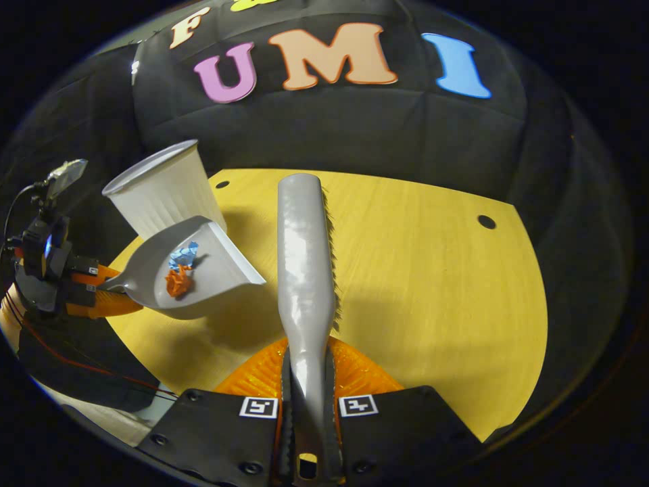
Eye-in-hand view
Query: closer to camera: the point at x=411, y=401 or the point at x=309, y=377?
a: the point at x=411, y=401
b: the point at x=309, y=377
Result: a: the point at x=411, y=401
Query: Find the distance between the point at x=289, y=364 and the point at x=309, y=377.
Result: 1.3 cm
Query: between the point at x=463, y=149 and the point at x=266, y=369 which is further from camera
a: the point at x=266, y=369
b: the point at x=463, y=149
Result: b: the point at x=463, y=149
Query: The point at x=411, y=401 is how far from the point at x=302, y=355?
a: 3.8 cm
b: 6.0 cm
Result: b: 6.0 cm
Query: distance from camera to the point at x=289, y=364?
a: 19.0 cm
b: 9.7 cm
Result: b: 9.7 cm
